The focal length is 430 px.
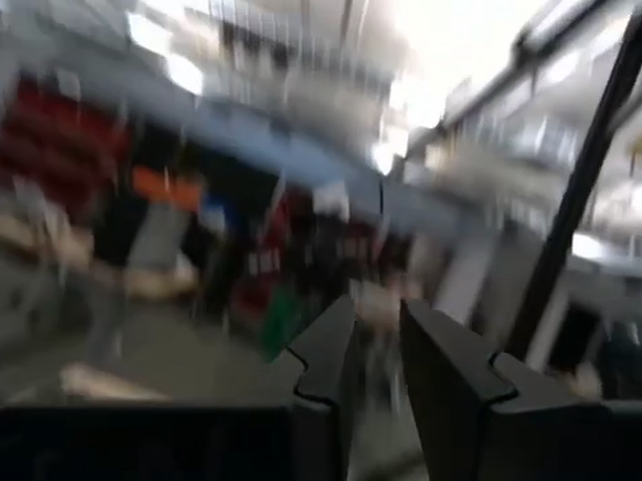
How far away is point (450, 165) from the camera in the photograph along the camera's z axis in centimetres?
447.1

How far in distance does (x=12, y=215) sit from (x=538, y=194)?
4.46 meters

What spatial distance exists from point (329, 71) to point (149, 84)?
189.3 cm

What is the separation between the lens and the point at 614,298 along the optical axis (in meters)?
4.54

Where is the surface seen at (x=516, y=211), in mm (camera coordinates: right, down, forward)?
(2160, -316, 4641)

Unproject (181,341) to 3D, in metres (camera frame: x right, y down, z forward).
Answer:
(-1.138, 0.828, 3.600)

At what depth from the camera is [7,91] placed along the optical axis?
14.159ft

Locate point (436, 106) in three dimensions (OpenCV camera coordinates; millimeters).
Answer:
(986, -1142, 3634)

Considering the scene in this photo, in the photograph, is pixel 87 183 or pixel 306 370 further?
pixel 87 183

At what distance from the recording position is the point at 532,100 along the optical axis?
3.22m

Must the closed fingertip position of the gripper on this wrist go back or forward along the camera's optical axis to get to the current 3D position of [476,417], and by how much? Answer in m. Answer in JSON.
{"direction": "back", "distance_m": 0.047}

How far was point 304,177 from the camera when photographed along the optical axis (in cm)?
448.7

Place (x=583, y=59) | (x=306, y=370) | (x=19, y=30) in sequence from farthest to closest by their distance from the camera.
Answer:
1. (x=19, y=30)
2. (x=583, y=59)
3. (x=306, y=370)

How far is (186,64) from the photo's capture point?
4.29 meters

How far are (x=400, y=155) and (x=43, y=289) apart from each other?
10.839 feet

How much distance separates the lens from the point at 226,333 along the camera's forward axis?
3.98 meters

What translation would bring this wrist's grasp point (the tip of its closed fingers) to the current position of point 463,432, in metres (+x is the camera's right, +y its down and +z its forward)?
(0.006, 0.010, -0.041)

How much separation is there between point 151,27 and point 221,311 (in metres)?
2.79

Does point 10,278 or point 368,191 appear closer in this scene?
point 10,278

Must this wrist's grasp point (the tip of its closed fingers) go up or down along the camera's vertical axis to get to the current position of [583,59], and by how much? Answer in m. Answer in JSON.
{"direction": "up", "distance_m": 1.167}

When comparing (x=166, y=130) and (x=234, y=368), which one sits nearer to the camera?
(x=234, y=368)

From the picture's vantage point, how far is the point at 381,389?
2.90 m

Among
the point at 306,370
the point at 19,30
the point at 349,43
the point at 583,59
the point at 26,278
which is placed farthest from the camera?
the point at 19,30

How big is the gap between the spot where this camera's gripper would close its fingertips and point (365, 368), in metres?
2.90

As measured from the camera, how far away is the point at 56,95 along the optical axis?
434.9cm

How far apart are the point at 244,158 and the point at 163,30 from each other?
1.40m

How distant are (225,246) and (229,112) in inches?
56.97
